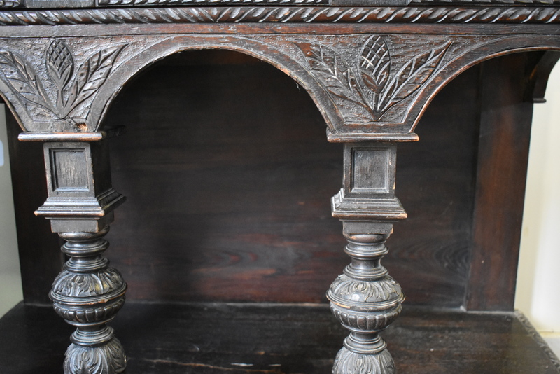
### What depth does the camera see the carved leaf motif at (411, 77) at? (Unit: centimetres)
94.8 cm

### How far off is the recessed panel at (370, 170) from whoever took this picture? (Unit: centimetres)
97.7 cm

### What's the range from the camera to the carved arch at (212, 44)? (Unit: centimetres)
94.7 cm

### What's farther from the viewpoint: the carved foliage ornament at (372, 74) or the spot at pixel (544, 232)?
the spot at pixel (544, 232)

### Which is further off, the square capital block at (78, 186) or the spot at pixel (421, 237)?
the spot at pixel (421, 237)

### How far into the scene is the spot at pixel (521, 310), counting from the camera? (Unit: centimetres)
142.1 cm

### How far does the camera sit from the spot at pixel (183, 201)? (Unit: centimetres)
137.1 cm

